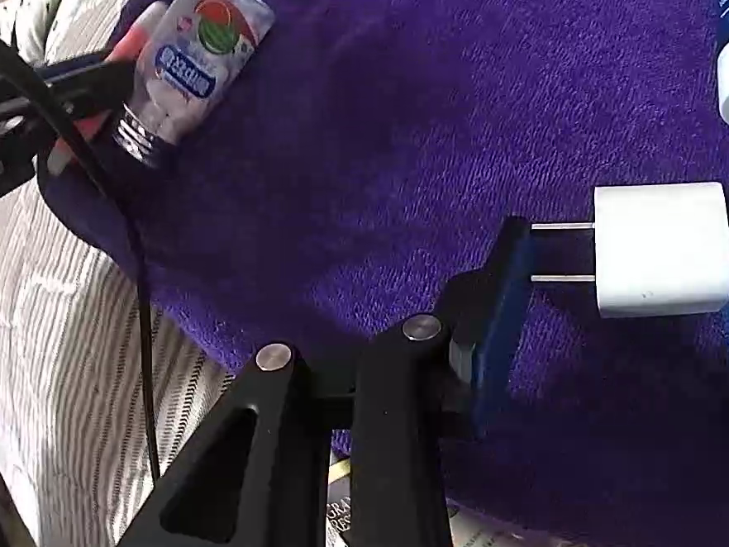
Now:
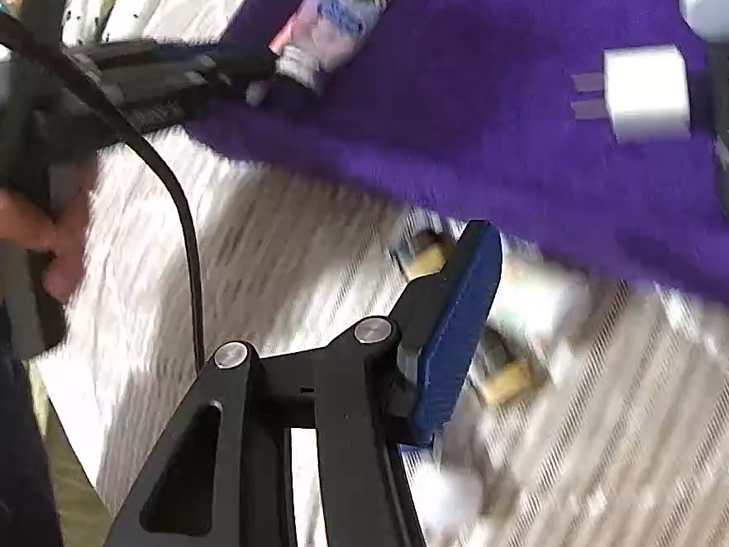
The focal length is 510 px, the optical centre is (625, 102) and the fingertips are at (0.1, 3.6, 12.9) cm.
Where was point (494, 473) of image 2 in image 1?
out of view
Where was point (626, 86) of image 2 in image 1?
[625, 240]
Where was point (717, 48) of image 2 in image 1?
out of view
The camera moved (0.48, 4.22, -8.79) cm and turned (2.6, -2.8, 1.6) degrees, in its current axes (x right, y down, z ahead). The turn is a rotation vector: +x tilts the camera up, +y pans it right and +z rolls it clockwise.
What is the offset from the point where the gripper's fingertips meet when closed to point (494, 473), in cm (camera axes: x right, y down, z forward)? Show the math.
In image 1: out of view, so can't triangulate
Depth: about 14.3 cm
Right of the camera: about -4.7 cm
Down from the camera: about 13.4 cm
Offset = (right, down, depth) - fingertips = (-4.7, 13.4, 14.3) - (0.1, 3.6, 12.9) = (-4.8, 9.8, 1.4) cm
Is that point where the fingertips would close? no
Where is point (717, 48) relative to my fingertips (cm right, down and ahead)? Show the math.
In image 1: out of view, so can't triangulate
Depth: about 21.1 cm
Right of the camera = (x - centre x) * depth / focal length = (717 - 625) * 21.1 / 510 = 3.8 cm
Down from the camera = (y - centre y) * depth / focal length = (48 - 102) * 21.1 / 510 = -2.2 cm
Offset = (right, down, depth) - fingertips = (3.8, -2.2, 21.1) - (0.1, 3.6, 12.9) = (3.7, -5.8, 8.2) cm
Is that point where the fingertips would close? no
